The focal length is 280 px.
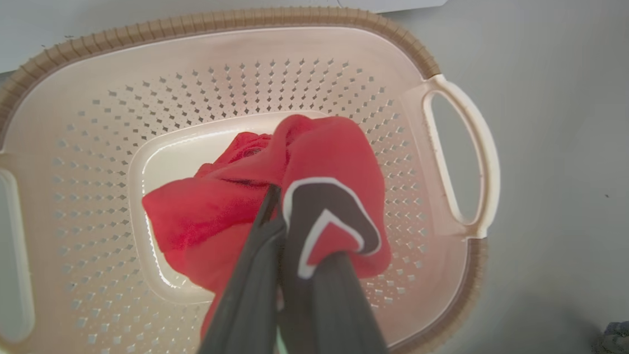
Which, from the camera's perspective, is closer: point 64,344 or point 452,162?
point 64,344

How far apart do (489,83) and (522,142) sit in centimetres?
9.2

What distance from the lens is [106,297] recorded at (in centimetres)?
20.2

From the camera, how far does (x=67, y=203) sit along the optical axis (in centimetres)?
18.4

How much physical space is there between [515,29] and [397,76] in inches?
11.67

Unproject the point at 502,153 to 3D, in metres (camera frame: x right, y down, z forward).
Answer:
(0.252, -0.031, 0.379)

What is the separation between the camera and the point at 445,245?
23.7cm

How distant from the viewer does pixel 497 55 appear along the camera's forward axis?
38.8cm

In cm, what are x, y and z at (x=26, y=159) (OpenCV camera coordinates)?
(-17.5, -1.0, 15.4)

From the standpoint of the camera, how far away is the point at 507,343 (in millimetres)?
370

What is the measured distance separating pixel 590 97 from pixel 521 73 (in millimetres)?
119

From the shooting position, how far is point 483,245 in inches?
8.11

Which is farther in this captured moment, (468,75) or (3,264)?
(468,75)

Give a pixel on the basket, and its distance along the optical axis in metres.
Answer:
(197, 21), 0.167 metres

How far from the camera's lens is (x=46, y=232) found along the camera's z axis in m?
0.165

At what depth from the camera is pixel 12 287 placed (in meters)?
0.274

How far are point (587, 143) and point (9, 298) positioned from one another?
0.754m

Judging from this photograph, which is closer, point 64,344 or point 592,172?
point 64,344
